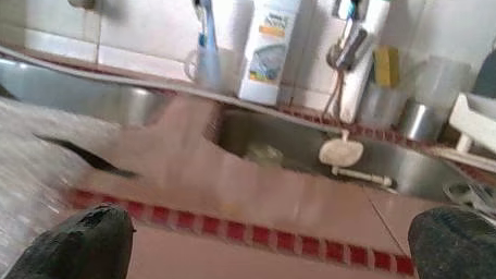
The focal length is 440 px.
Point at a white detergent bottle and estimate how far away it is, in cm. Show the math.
Position in the image: (277, 0)
Edge pixels: (250, 29), (290, 39)
Apparent span = sqrt((290 - 250)^2 + (39 - 29)^2) = 41 px
True span: about 7.2 cm
Depth = focal length * true span / apparent span = 440 * 7.2 / 41 = 77.3 cm
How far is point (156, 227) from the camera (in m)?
0.33
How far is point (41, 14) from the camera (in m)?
0.81
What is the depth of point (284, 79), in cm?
84.6
